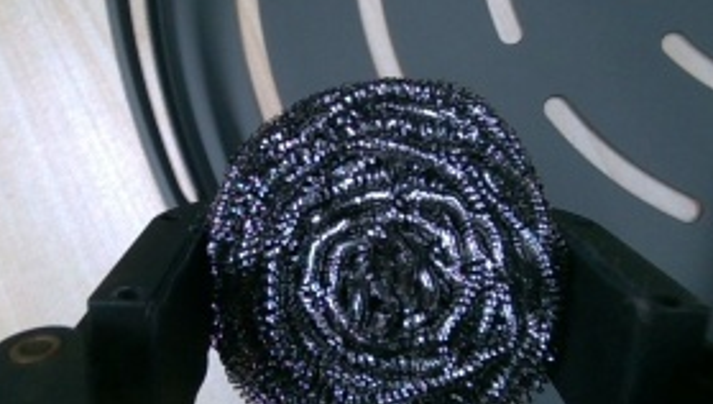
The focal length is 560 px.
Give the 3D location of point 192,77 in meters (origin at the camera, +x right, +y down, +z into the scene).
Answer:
(-0.054, -0.041, 0.180)

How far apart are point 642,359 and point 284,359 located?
42 millimetres

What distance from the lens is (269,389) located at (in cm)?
7.2

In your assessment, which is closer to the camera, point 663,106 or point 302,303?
point 302,303

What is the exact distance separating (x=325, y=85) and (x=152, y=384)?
133mm

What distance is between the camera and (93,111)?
0.184m

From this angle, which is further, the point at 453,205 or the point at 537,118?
the point at 537,118

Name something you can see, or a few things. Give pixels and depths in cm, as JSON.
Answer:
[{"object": "steel wool scourer", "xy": [384, 264], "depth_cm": 6.9}]

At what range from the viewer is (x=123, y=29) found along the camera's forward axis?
0.604ft

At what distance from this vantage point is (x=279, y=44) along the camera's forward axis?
182 millimetres

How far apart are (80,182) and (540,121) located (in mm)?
153

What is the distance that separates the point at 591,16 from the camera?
0.180m

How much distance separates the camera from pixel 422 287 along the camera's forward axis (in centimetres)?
6.9

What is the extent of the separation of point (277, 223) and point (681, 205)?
0.152 meters

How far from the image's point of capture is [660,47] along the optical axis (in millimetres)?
180

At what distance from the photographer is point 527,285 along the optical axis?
0.071 m

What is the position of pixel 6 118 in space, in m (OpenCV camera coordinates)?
(-0.123, -0.029, 0.184)
